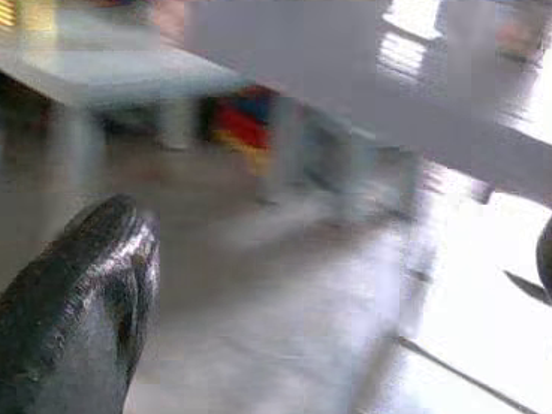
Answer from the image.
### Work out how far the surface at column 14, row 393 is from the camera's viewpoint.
2.4 inches

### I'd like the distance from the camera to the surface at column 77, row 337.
2.7 inches

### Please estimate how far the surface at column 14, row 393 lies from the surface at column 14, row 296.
0.6 inches

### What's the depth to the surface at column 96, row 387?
2.9 inches

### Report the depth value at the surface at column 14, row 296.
2.8 inches

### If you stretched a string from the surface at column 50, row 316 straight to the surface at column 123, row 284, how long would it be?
0.6 inches

